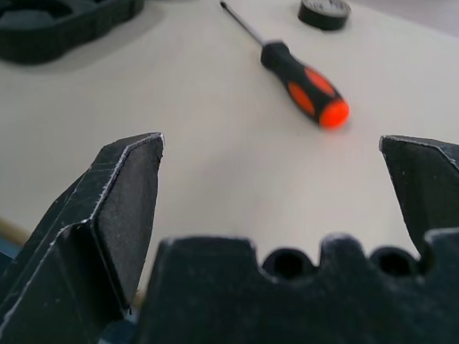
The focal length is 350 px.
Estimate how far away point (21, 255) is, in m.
0.055
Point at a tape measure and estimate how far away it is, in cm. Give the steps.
Position in the image: (323, 12)
Opposite edges: (301, 4), (347, 19)
Size in the image = sqrt((347 - 301)^2 + (19 - 4)^2) = 48 px
True size ≈ 4.9 cm
Distance from the camera = focal length * true size / size in the image = 350 * 4.9 / 48 = 35.7 cm
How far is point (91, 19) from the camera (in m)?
0.248
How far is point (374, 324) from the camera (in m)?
0.041
